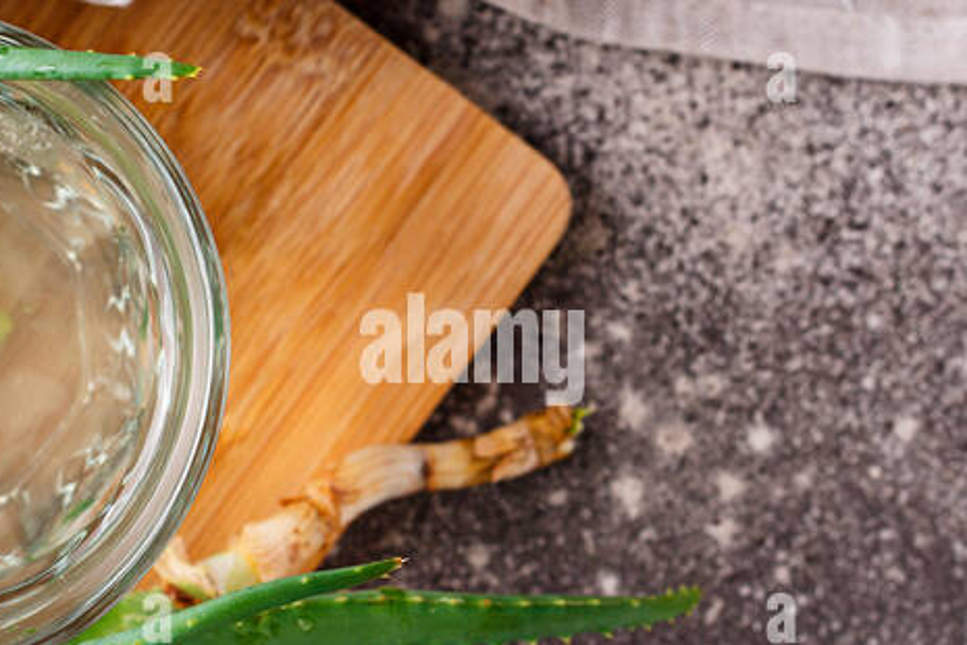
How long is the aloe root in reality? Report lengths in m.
About 0.065 m
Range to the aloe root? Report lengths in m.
About 0.323 m
